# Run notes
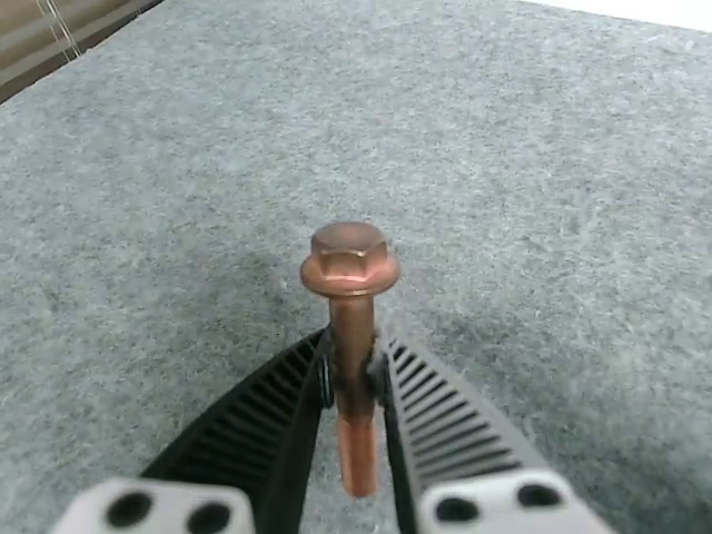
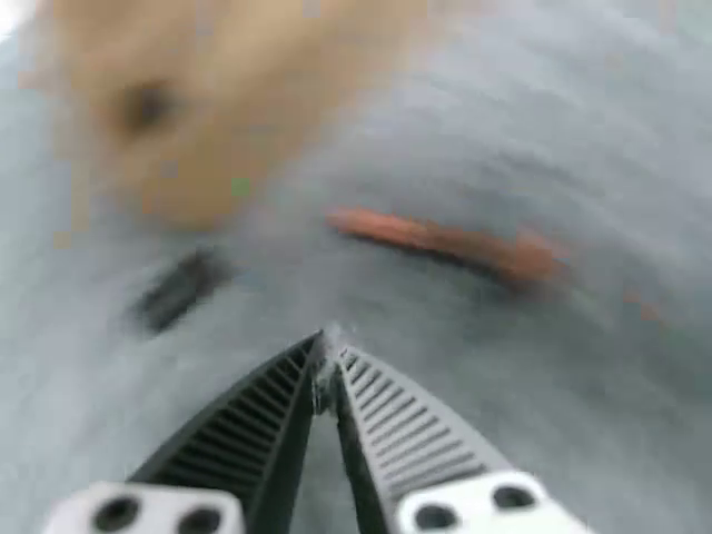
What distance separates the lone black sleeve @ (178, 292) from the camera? 208 millimeters
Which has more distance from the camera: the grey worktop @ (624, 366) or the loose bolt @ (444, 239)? the loose bolt
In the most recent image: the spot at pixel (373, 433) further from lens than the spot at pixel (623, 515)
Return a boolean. false
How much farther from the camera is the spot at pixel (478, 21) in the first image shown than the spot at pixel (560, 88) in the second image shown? 210 millimeters
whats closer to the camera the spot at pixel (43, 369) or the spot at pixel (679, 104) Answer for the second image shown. the spot at pixel (679, 104)
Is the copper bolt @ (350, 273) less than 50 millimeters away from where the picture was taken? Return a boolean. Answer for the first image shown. false
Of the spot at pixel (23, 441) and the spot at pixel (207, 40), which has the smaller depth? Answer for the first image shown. the spot at pixel (23, 441)
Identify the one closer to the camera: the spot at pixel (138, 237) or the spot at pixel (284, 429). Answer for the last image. the spot at pixel (284, 429)
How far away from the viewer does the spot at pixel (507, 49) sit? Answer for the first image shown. 357 millimeters
